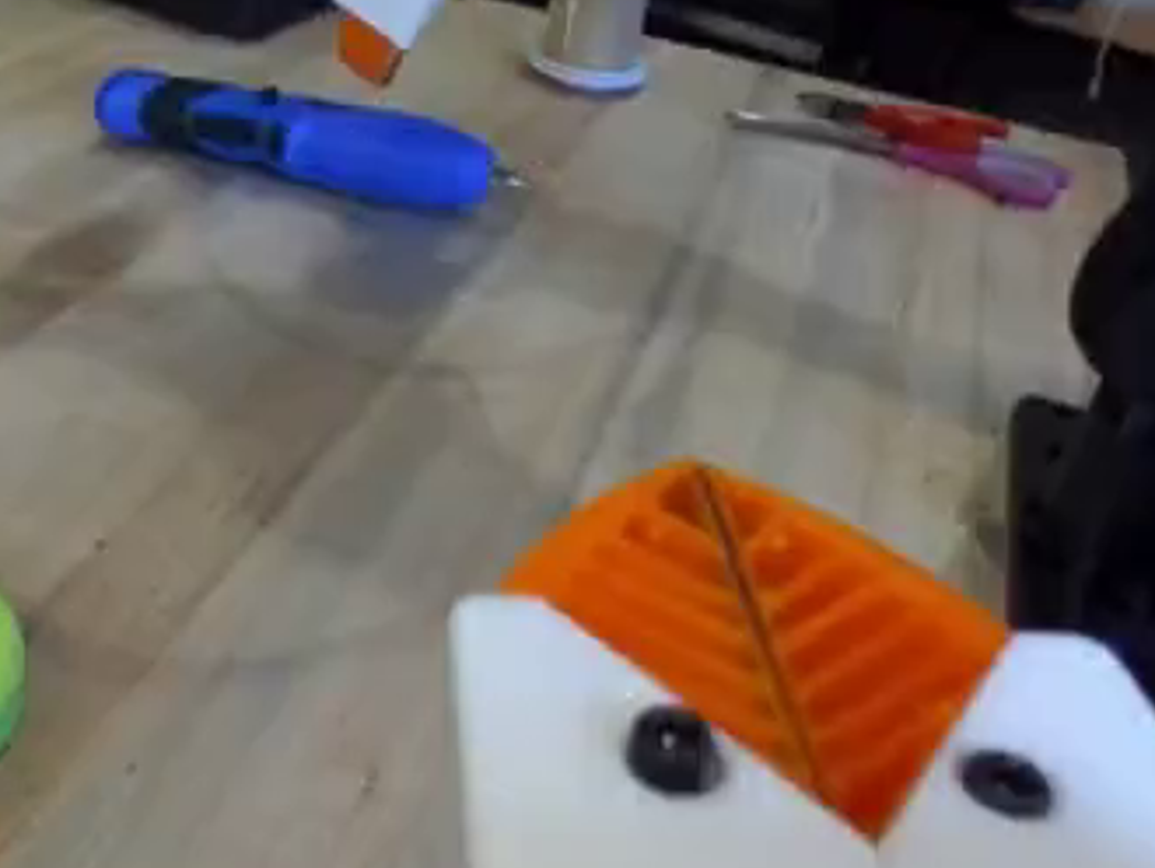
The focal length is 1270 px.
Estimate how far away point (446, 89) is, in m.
0.789
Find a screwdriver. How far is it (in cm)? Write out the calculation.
Pixel: (390, 159)
Edges: (298, 181), (313, 99)
Span in the image = sqrt((313 - 298)**2 + (181 - 99)**2) = 83 px
Actual span ~ 4.1 cm
Distance from the camera = focal length * actual span / span in the image = 1270 * 4.1 / 83 = 62.7 cm
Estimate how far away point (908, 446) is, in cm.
52.5
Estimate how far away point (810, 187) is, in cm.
73.2
